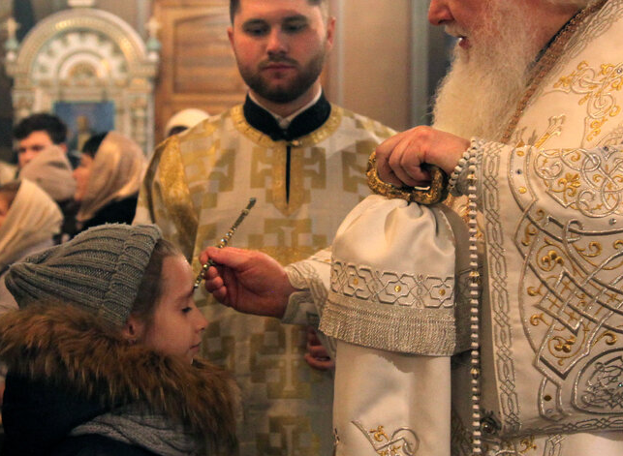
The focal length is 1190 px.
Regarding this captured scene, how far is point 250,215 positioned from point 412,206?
1.10 metres

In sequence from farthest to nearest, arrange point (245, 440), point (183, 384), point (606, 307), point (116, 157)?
1. point (116, 157)
2. point (245, 440)
3. point (183, 384)
4. point (606, 307)

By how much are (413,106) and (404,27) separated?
886 millimetres

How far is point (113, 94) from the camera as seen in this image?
12.5 metres

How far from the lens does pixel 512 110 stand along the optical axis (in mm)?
2074

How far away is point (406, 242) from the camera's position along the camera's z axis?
5.66ft

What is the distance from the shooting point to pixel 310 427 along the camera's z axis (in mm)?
2716

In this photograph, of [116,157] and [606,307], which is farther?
[116,157]

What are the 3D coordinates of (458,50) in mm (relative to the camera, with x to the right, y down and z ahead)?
(263, -317, 2126)

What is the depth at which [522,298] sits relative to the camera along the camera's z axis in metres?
1.72

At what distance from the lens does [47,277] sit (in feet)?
6.88

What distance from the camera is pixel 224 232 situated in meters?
2.79

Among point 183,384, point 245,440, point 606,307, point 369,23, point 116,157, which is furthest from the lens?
point 369,23

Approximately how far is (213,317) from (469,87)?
0.98 meters

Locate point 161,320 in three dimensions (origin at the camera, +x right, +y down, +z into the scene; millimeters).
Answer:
(-273, 169, 2158)

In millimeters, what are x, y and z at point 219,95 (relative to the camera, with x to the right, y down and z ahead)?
(-1019, -1471, 13091)

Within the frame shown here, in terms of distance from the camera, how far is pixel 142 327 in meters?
2.15

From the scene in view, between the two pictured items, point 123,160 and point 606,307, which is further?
point 123,160

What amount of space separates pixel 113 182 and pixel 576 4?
2.74 meters

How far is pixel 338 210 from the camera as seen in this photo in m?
2.83

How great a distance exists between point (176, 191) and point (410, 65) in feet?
35.1

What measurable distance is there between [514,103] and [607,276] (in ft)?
1.61
